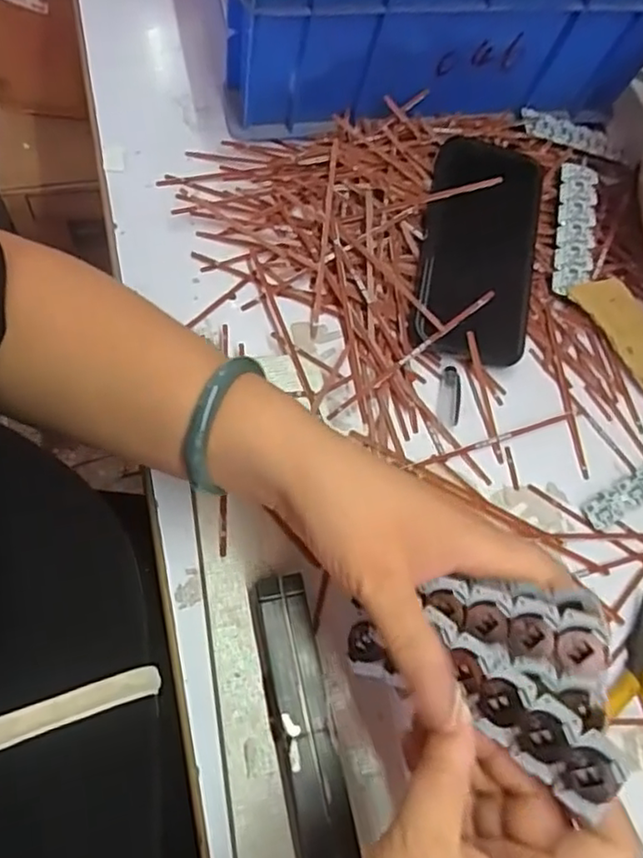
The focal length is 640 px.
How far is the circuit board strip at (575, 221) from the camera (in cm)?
47.5
